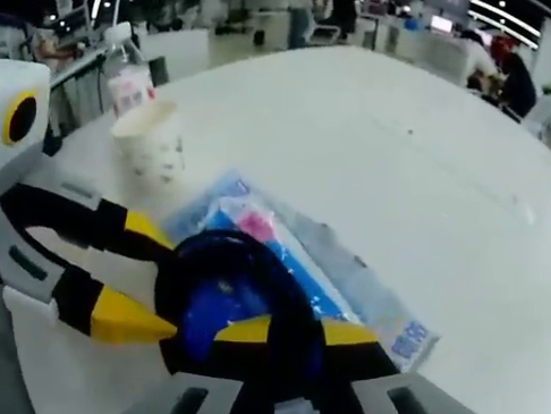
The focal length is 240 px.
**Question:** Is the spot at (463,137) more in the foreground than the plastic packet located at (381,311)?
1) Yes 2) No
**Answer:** 2)

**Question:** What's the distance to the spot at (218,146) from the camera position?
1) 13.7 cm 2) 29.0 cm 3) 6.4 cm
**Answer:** 2)

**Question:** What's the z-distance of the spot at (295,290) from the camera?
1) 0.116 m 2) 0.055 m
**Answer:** 1)

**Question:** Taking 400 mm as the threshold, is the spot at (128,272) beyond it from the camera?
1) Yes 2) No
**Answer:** 2)

